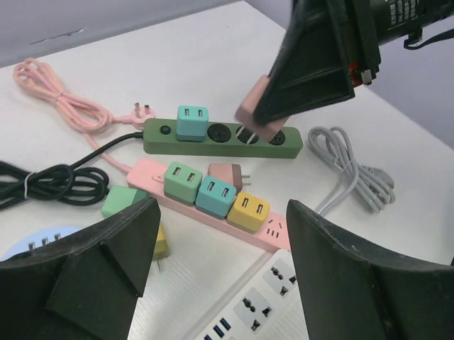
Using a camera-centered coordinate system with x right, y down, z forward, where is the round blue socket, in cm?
(-19.7, 6.8, 28.7)
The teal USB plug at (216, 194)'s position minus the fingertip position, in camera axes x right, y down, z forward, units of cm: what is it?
(-1.0, 0.8, 16.0)
